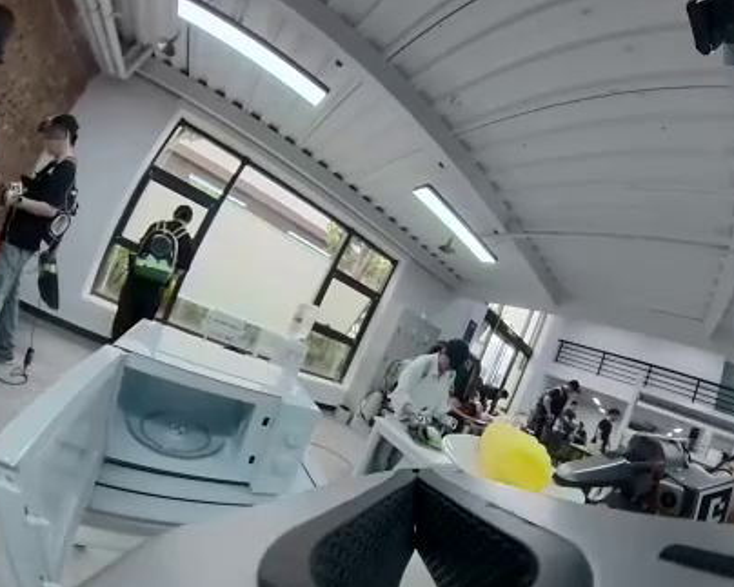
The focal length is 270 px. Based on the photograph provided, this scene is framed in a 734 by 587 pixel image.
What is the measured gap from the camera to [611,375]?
4.433 metres

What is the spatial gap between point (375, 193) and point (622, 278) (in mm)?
3073

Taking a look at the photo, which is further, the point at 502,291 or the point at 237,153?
the point at 502,291

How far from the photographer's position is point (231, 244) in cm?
336.5

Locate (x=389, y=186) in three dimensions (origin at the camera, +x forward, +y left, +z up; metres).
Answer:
(3.163, -0.241, 1.255)

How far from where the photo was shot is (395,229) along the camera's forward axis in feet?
13.144

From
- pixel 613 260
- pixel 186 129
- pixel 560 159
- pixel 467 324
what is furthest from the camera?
pixel 467 324

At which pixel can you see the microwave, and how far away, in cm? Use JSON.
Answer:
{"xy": [197, 420], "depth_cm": 67.5}

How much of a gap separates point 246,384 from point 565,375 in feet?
22.724

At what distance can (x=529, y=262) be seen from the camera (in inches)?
106.85

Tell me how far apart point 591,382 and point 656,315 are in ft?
11.315

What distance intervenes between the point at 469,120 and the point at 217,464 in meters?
2.316

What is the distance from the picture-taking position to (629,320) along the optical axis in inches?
97.03

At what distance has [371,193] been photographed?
3.520 meters

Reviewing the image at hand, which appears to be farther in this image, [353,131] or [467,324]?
[467,324]

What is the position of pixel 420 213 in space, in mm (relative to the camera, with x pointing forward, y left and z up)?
(3410, -653, 1020)

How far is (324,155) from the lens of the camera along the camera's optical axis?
3160mm

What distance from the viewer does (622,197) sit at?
4.915 ft

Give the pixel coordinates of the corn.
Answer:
[513, 457]
